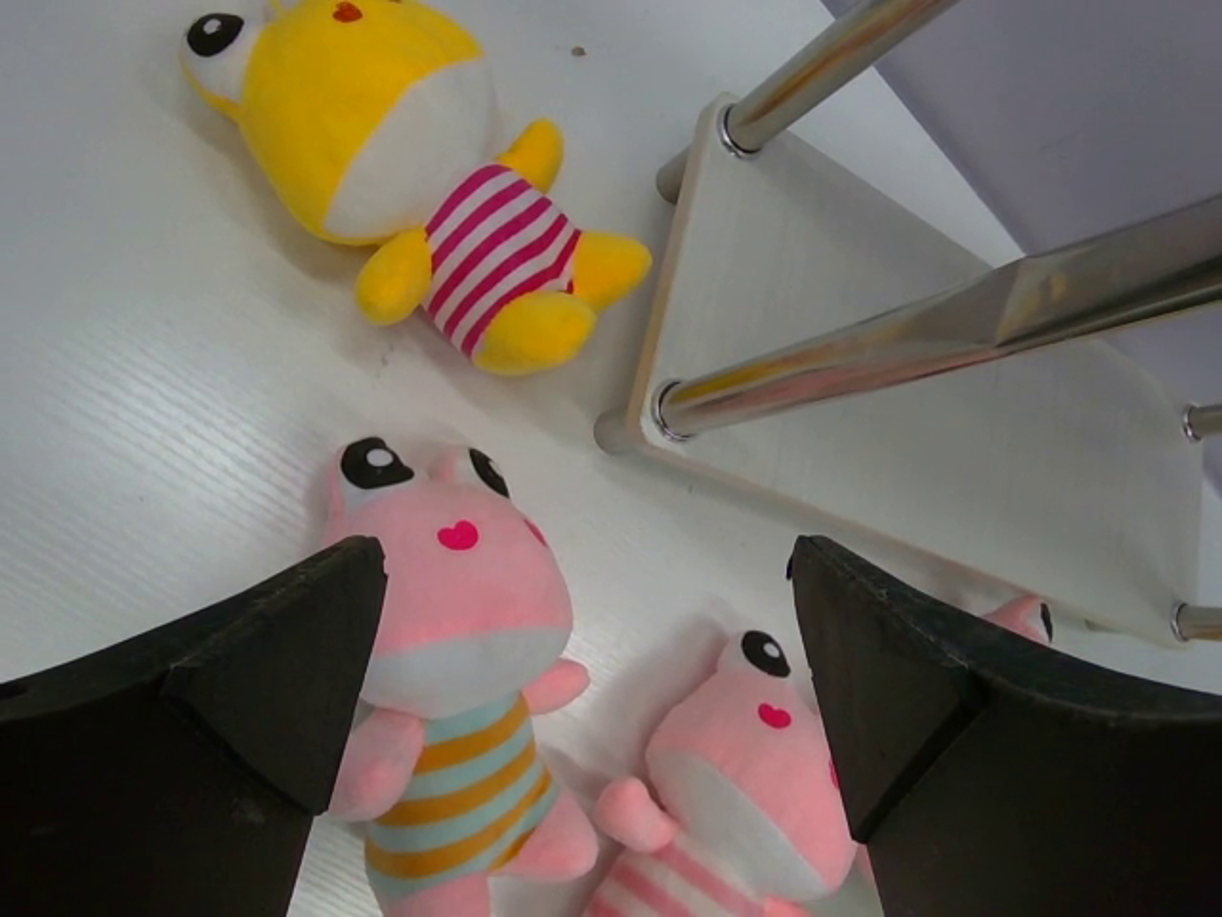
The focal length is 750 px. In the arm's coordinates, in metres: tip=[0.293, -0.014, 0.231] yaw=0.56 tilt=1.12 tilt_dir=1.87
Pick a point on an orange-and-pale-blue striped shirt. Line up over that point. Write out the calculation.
Orange-and-pale-blue striped shirt: at (482, 791)
Where the gripper would land: (416, 570)
Error right in the image ≈ 0.032 m
Error up in the image ≈ -0.084 m
Image right, in the arm's axes = (cos(yaw), sin(yaw)) = (cos(0.56), sin(0.56)) = (0.847, 0.531)
Image up, in the arm's axes = (-sin(yaw), cos(yaw)) = (-0.531, 0.847)
Move = error right * image right + error up * image up = 0.032 * (0.847, 0.531) + (-0.084) * (-0.531, 0.847) = (0.072, -0.054) m
New position = tip + move = (0.293, -0.014) + (0.072, -0.054) = (0.365, -0.068) m
Length of the move = sqrt(0.072^2 + (-0.054)^2) = 0.090 m
Lined up already (within 0.02 m)? 0.090 >= 0.02, so no
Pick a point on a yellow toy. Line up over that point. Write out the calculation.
Yellow toy: at (363, 100)
Where the gripper would land: (416, 570)
Error right in the image ≈ -0.029 m
Error up in the image ≈ 0.178 m
Image right, in the arm's axes = (cos(yaw), sin(yaw)) = (cos(0.56), sin(0.56)) = (0.847, 0.531)
Image up, in the arm's axes = (-sin(yaw), cos(yaw)) = (-0.531, 0.847)
Move = error right * image right + error up * image up = -0.029 * (0.847, 0.531) + 0.178 * (-0.531, 0.847) = (-0.119, 0.135) m
New position = tip + move = (0.293, -0.014) + (-0.119, 0.135) = (0.174, 0.121) m
Length of the move = sqrt((-0.119)^2 + 0.135^2) = 0.180 m
Lined up already (within 0.02 m)? 0.180 >= 0.02, so no
